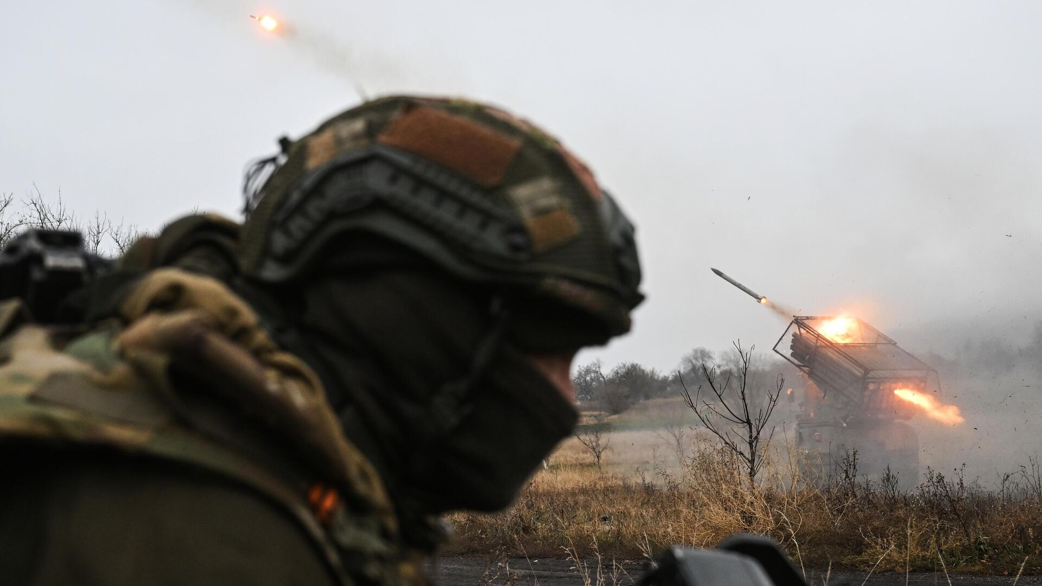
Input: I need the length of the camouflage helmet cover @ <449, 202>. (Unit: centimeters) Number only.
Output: 27.0
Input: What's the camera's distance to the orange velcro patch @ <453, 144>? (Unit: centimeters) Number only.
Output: 81.6
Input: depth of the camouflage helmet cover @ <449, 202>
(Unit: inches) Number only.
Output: 32.0
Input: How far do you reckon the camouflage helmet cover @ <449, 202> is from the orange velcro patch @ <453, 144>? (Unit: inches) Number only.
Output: 1.7
